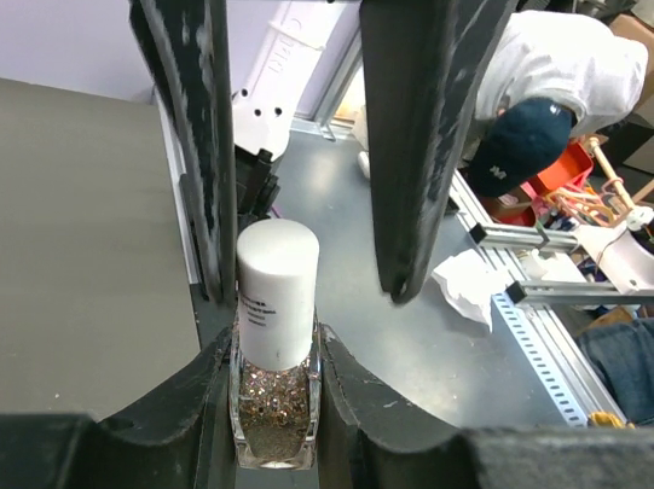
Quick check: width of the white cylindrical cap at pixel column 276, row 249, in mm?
About 14 millimetres, judging by the image.
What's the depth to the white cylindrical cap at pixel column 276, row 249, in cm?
I'd estimate 8.3 centimetres.
